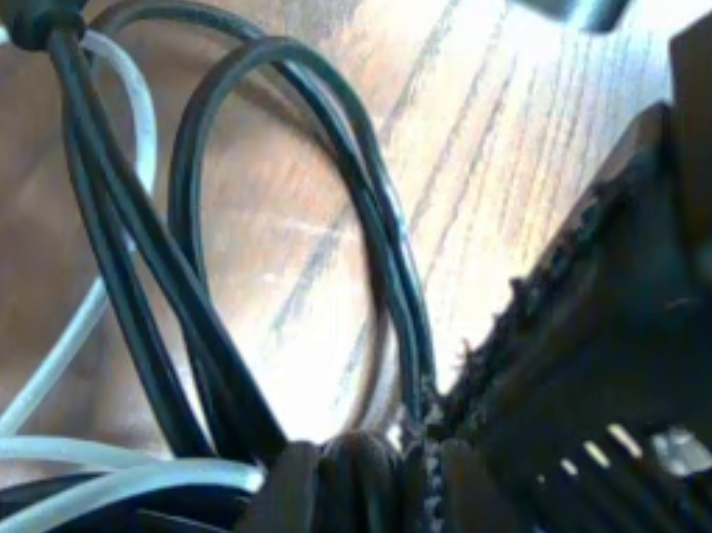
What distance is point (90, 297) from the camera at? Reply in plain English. Along the camera's viewing axis, point (90, 297) is 185 mm out.
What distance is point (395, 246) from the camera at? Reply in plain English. Along the camera's viewing axis, point (395, 246) is 226 mm out.
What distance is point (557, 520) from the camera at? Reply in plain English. Along the camera's viewing axis, point (557, 520) is 121 mm out.
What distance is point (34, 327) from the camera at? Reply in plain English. Along the camera's viewing axis, point (34, 327) is 179 mm out.
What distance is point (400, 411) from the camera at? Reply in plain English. Along the camera's viewing axis, point (400, 411) is 225 mm out.
